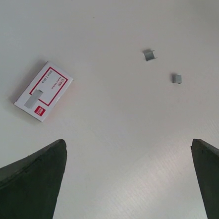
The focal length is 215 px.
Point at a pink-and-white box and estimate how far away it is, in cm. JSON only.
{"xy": [43, 90], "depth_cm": 26.3}
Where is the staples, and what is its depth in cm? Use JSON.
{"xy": [147, 54], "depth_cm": 33.9}
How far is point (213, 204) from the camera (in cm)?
11.3
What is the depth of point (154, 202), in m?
0.329
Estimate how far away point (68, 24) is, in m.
0.292
